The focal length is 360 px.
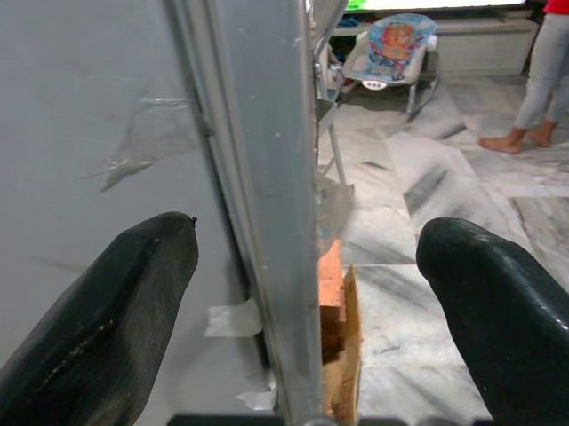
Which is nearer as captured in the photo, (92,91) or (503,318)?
(503,318)

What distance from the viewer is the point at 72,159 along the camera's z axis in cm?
13.5

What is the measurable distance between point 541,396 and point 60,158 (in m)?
0.156

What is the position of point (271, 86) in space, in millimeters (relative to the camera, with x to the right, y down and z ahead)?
(-5, -42, 120)

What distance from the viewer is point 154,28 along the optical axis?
0.349 feet

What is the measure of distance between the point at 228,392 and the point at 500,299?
26.6 centimetres

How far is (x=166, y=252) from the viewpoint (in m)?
0.080

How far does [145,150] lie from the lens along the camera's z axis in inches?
5.32

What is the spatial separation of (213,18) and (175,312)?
83 mm

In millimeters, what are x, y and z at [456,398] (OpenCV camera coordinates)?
(380, 416, 810)

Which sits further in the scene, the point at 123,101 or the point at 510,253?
the point at 123,101

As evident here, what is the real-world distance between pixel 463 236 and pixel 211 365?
0.716 feet

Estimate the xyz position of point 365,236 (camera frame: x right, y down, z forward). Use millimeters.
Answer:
(255, 77, 1182)

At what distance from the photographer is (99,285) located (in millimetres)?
64

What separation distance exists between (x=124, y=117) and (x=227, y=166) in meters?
0.040

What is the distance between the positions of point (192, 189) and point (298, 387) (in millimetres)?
210

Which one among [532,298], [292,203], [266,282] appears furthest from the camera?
[266,282]

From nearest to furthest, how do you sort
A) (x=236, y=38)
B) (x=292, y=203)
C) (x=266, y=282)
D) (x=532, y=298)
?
1. (x=532, y=298)
2. (x=236, y=38)
3. (x=292, y=203)
4. (x=266, y=282)

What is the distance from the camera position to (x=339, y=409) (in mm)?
771

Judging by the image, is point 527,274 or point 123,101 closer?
point 527,274

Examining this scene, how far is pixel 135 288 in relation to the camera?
0.065 m

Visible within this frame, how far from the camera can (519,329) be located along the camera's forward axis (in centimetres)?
6.4

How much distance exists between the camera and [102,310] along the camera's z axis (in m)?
0.060
